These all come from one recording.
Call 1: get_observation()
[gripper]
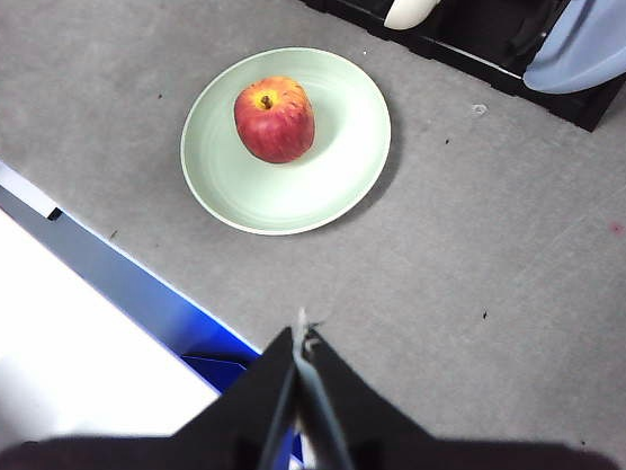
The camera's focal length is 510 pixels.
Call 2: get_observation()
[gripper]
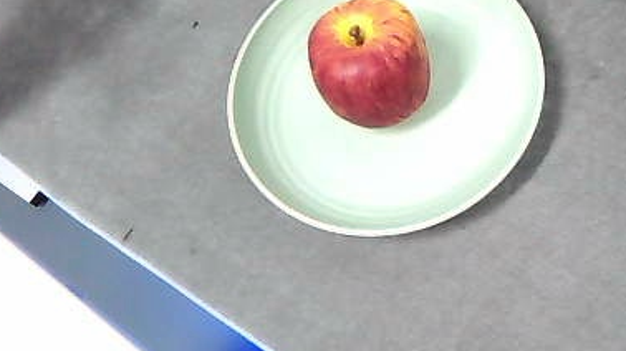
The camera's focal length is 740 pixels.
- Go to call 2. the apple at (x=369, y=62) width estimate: 66 millimeters.
